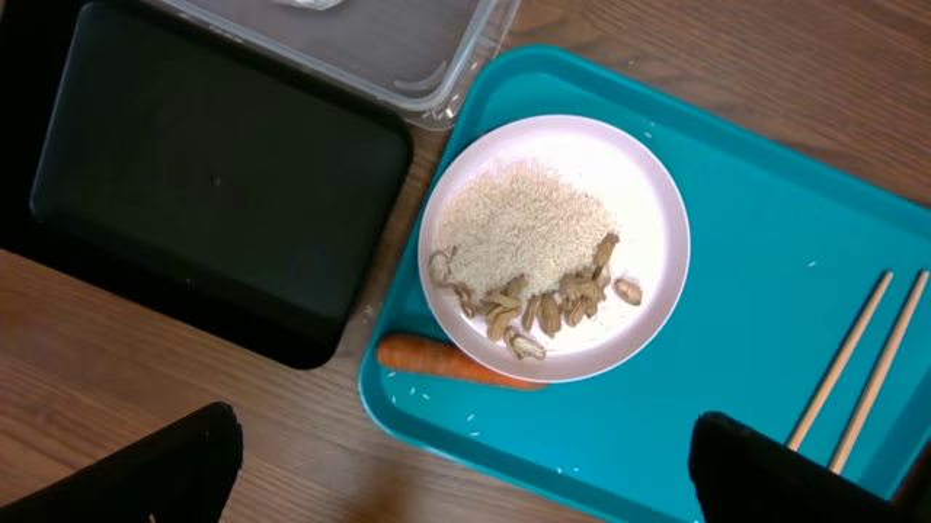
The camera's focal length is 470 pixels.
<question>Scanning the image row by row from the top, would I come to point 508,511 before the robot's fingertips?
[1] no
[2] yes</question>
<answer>[1] no</answer>
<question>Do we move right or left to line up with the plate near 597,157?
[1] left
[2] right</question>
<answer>[2] right</answer>
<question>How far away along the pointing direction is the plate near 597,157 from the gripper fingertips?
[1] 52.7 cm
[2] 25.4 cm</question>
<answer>[2] 25.4 cm</answer>
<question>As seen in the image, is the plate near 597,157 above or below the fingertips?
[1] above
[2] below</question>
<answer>[1] above</answer>
